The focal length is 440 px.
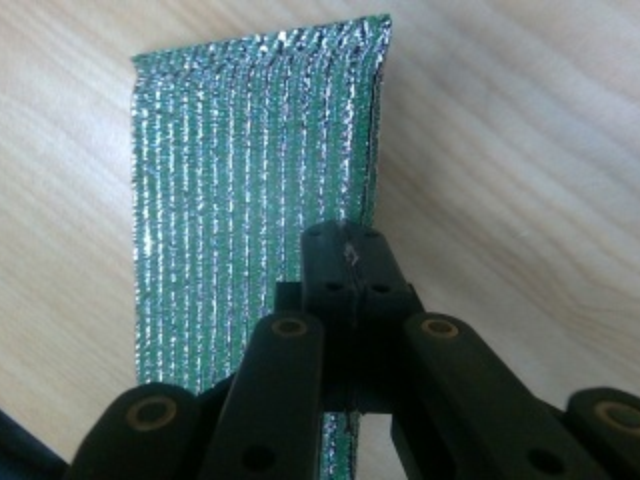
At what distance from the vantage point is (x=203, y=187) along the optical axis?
0.142 meters

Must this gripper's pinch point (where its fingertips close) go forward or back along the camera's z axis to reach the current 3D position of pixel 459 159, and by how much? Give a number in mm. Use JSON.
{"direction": "forward", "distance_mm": 35}

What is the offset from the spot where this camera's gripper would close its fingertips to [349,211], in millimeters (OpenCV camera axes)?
(6, -15, 11)

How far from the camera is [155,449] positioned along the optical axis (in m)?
0.050

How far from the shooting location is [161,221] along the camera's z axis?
0.491 feet

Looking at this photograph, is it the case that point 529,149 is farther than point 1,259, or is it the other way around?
point 1,259

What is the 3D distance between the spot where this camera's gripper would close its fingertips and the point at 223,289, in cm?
5.2

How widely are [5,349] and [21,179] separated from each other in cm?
7.2

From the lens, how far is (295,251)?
13.5cm

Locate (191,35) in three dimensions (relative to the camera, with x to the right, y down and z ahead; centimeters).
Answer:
(-4.4, -7.0, 14.6)

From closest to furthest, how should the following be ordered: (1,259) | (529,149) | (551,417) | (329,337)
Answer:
(551,417), (329,337), (529,149), (1,259)

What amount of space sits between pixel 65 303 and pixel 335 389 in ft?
0.445

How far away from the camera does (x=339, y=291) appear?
0.268 feet

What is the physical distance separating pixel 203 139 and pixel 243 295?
53 mm

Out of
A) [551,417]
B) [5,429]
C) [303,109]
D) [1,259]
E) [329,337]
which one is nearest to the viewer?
[551,417]

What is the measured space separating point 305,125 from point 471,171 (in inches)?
2.38

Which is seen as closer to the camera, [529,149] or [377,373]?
[377,373]

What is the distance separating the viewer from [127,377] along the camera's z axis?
6.70 inches

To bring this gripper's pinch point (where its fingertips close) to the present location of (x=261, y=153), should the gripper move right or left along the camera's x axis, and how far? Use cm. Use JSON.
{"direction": "left", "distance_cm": 2.0}

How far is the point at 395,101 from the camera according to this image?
146mm

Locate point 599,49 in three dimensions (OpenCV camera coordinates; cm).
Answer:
(8.6, -5.9, 13.9)

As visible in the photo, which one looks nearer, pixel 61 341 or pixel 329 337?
pixel 329 337

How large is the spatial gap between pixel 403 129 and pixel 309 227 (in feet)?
0.158

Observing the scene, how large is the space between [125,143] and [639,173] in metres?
0.174

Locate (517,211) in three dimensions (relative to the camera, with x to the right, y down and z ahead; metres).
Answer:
(0.065, -0.010, 0.149)

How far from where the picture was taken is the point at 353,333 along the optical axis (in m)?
0.081

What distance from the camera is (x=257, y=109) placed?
0.128 meters
